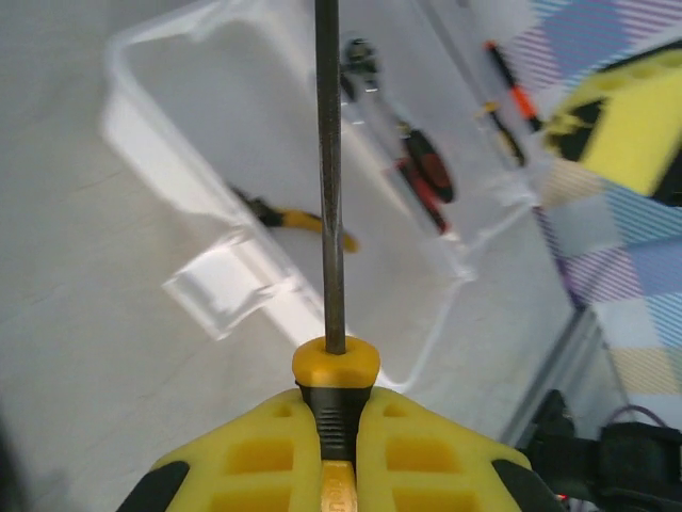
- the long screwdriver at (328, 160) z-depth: 8.1cm
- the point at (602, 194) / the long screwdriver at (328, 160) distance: 67.8cm
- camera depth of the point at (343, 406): 8.0cm
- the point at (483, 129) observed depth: 33.0cm
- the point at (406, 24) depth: 30.6cm
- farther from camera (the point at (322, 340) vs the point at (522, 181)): the point at (522, 181)
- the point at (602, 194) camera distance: 62.2cm
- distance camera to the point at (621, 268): 64.3cm
